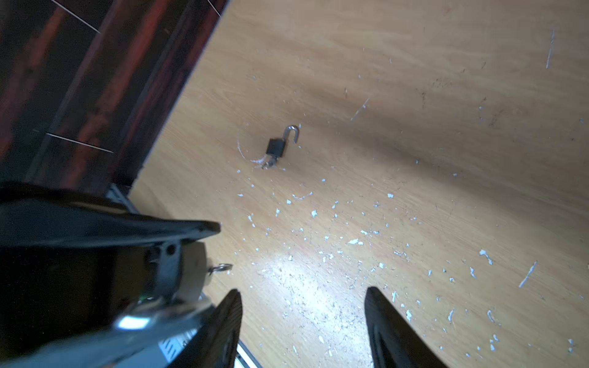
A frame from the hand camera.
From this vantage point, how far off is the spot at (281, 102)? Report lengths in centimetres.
40.3 centimetres
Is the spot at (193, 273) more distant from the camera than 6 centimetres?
yes
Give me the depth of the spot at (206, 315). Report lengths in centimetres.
9.1 centimetres
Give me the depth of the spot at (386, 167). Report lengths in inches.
12.0 inches
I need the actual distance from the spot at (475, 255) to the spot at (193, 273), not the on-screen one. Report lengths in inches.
11.9 inches
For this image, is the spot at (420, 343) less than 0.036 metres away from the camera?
no
